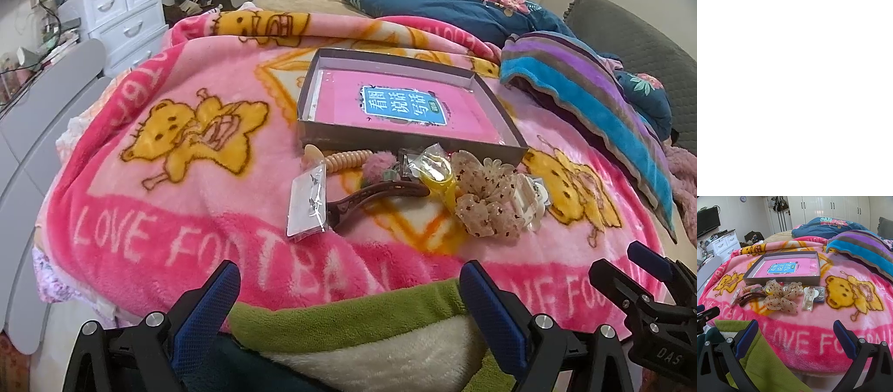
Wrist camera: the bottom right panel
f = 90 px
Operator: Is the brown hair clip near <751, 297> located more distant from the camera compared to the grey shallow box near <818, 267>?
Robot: No.
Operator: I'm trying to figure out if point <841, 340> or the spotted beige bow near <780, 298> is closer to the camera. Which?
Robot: Looks like point <841, 340>.
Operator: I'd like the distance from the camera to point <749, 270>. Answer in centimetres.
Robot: It's 38.2 cm away.
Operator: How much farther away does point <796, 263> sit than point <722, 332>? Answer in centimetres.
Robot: Point <796, 263> is farther by 22.7 cm.
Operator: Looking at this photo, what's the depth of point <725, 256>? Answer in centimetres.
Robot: The camera is 109.1 cm from point <725, 256>.
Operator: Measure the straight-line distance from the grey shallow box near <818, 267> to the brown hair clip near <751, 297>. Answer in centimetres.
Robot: Just about 27.1 cm.
